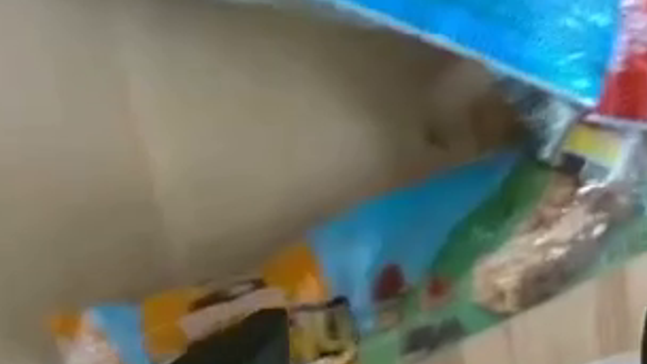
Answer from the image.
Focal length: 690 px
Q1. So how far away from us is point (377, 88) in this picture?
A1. Point (377, 88) sits 13 cm from the camera.

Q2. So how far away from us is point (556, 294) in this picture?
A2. Point (556, 294) sits 13 cm from the camera.

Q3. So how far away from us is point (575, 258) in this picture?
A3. Point (575, 258) sits 13 cm from the camera.

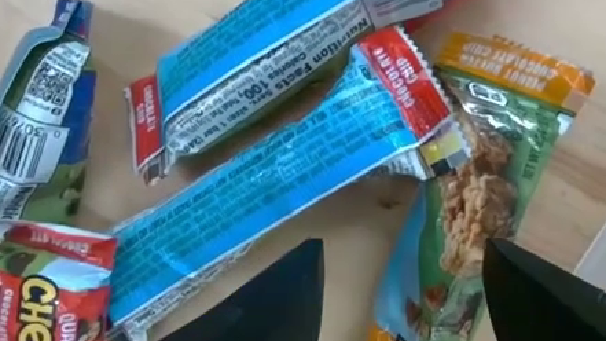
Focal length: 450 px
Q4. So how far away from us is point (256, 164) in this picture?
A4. Point (256, 164) sits 12 cm from the camera.

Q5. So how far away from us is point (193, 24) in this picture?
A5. Point (193, 24) sits 15 cm from the camera.

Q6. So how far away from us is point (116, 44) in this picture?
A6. Point (116, 44) sits 15 cm from the camera.

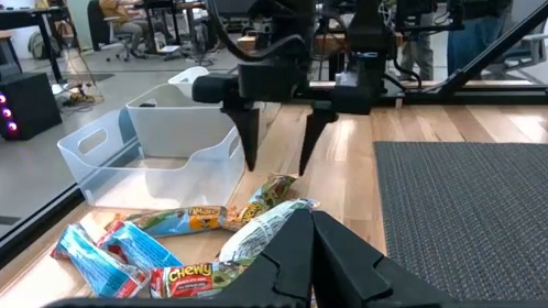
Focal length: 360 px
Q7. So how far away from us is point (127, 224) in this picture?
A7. Point (127, 224) sits 34 cm from the camera.

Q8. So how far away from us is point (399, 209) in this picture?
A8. Point (399, 209) sits 38 cm from the camera.

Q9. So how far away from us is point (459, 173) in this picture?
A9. Point (459, 173) sits 44 cm from the camera.

